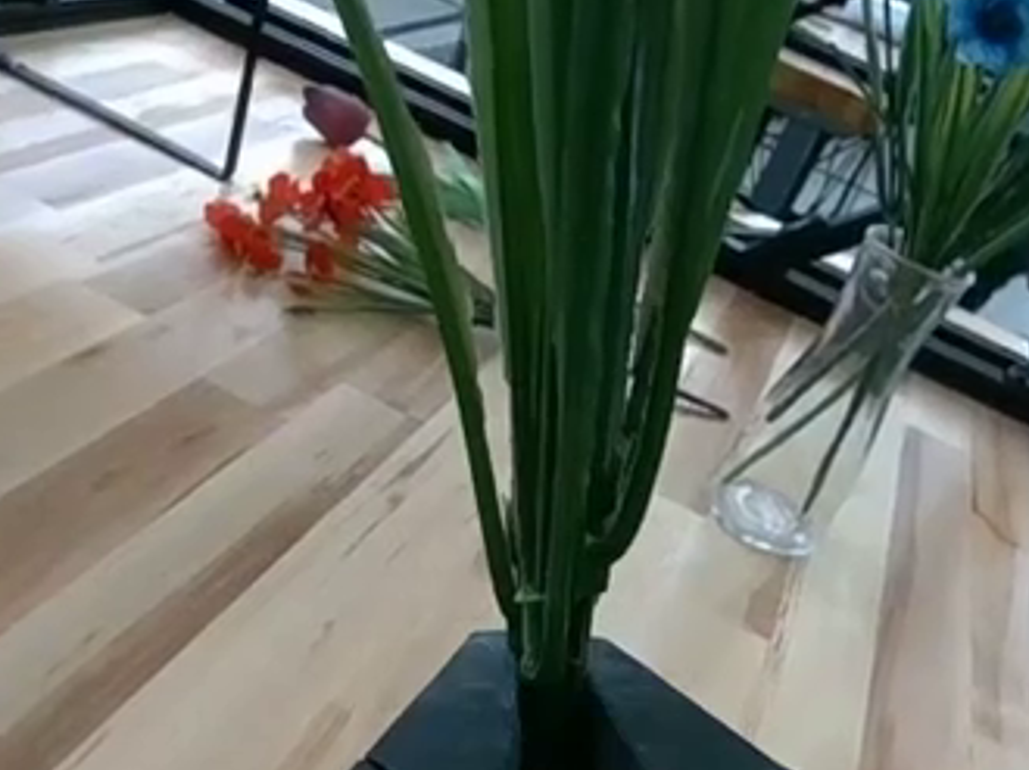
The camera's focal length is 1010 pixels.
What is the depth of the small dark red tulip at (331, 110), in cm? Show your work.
True span ≈ 5.0 cm
Edges: (308, 87), (361, 140)
Span in pixels = √((361 - 308)² + (140 - 87)²) = 75 px
Distance from the camera = focal length · true span / span in pixels = 1010 · 5.0 / 75 = 67.3 cm
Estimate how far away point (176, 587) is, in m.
0.338
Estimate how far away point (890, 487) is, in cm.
54.9
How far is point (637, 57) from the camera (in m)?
0.083
